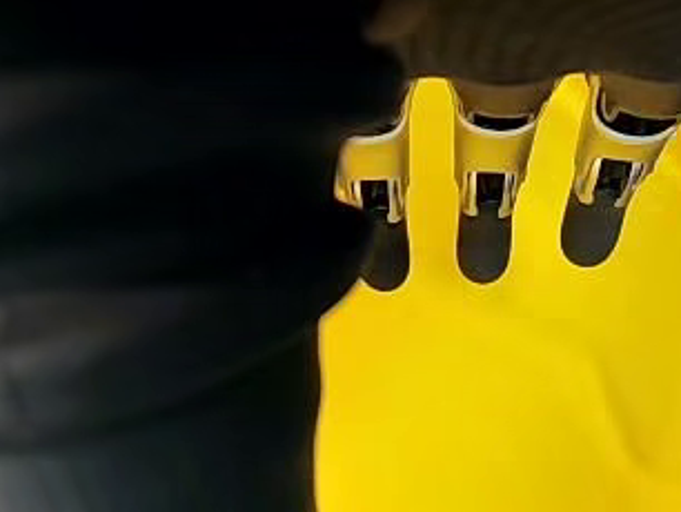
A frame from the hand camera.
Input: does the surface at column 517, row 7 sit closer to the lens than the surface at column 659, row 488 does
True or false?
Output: True
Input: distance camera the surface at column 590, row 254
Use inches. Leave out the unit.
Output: 6.8
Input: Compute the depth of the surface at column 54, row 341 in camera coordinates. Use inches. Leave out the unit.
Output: 2.0
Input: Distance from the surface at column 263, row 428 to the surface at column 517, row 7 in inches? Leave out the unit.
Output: 2.0
